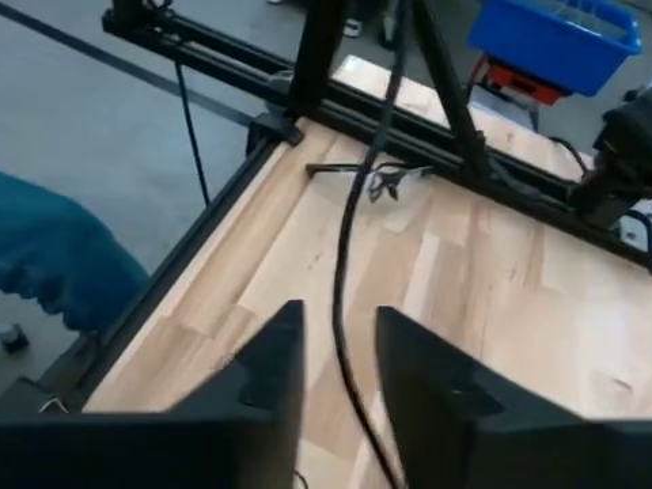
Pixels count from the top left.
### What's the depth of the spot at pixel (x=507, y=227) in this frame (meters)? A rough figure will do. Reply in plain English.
In this image, the depth of the spot at pixel (x=507, y=227) is roughly 0.50 meters.

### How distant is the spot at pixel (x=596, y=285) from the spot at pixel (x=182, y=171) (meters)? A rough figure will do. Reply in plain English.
The distance of the spot at pixel (x=182, y=171) from the spot at pixel (x=596, y=285) is about 1.25 meters.

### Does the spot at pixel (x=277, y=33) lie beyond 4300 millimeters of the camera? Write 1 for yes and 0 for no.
0

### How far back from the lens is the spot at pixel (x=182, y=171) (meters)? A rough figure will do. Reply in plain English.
The z-distance from the camera to the spot at pixel (x=182, y=171) is 1.43 meters.

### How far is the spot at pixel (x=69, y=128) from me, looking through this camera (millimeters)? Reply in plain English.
The camera is separated from the spot at pixel (x=69, y=128) by 1421 millimeters.

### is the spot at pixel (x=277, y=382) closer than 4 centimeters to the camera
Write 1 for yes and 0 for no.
0

